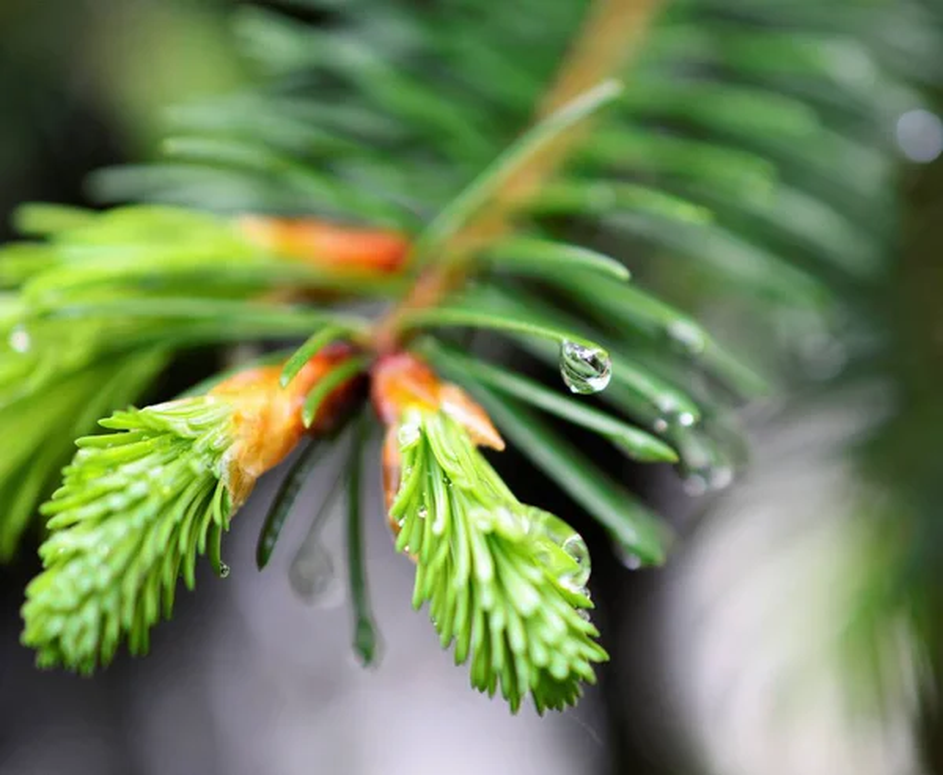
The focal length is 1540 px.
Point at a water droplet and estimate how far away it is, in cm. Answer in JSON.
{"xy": [557, 546], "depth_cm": 9.4}
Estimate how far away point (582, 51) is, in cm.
15.2
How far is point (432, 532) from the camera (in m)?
0.092
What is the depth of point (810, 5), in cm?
15.3
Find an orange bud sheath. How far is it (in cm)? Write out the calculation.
Pixel: (329, 244)
Edge pixels: (239, 227), (404, 257)
Size in the image = √((404 - 239)² + (257 - 227)²) = 168 px
Physical size ≈ 1.3 cm
Distance = focal length · physical size / size in the image = 1540 · 1.3 / 168 = 11.9 cm
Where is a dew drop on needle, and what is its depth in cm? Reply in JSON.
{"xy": [315, 576], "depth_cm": 13.3}
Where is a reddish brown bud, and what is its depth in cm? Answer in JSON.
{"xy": [425, 396], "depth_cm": 10.3}
